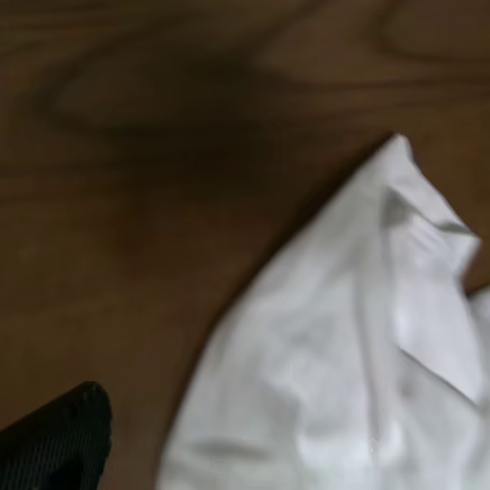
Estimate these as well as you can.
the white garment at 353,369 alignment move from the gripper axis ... 3.3 centimetres to the right, 9.5 centimetres down
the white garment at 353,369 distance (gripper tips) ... 15.4 centimetres
